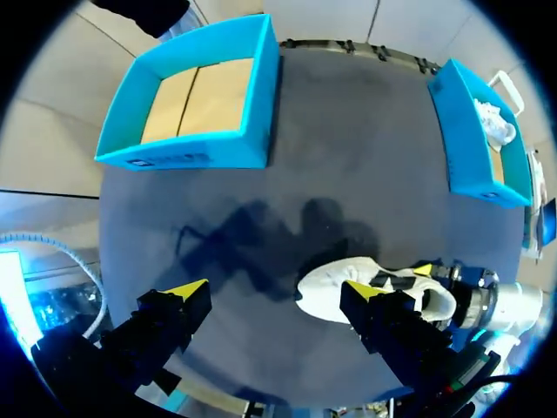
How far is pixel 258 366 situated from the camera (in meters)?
0.32

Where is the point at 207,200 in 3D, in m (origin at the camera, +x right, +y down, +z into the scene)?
(-0.136, -0.024, 0.343)

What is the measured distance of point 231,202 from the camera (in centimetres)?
33.6

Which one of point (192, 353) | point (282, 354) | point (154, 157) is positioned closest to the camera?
point (154, 157)

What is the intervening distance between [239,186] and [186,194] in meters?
0.12

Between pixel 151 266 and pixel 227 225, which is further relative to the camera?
pixel 151 266

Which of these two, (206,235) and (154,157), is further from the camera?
(206,235)

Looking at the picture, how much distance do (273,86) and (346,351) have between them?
571 millimetres

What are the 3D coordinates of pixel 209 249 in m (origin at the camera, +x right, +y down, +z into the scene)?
(-0.133, 0.071, 0.341)

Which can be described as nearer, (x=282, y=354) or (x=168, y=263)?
(x=282, y=354)

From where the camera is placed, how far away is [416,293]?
0.20 metres

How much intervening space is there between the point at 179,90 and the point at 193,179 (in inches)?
10.59

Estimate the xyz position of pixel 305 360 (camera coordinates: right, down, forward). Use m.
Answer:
(0.062, 0.327, 0.309)

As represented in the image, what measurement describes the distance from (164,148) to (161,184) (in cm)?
17.4

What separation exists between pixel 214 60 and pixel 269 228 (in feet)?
1.45

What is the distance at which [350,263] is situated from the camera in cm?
27.8

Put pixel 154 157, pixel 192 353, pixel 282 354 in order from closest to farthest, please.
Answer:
pixel 154 157
pixel 282 354
pixel 192 353

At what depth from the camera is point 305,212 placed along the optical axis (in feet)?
1.04

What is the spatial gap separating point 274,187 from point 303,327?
0.28 meters

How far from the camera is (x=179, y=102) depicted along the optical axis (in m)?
0.35

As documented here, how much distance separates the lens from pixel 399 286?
224 mm

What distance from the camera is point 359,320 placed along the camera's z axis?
73mm

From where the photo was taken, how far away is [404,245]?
289 mm
